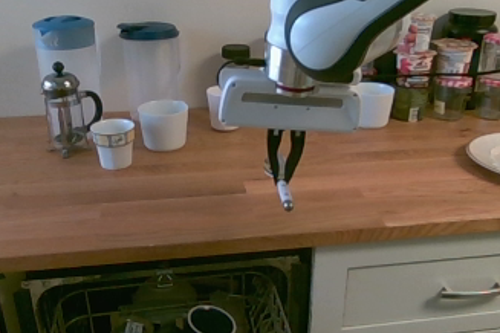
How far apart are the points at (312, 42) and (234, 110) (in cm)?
22.2
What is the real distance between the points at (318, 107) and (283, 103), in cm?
5.0
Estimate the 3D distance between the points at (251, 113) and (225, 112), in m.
0.036
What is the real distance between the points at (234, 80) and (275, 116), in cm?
8.0
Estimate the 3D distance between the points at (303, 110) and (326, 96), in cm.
3.7
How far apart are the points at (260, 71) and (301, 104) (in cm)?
7.4
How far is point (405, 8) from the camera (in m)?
0.605
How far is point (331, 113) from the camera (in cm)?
85.5
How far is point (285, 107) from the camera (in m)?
0.850
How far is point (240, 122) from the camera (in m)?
0.863
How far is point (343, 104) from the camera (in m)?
0.850
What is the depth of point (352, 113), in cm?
85.3
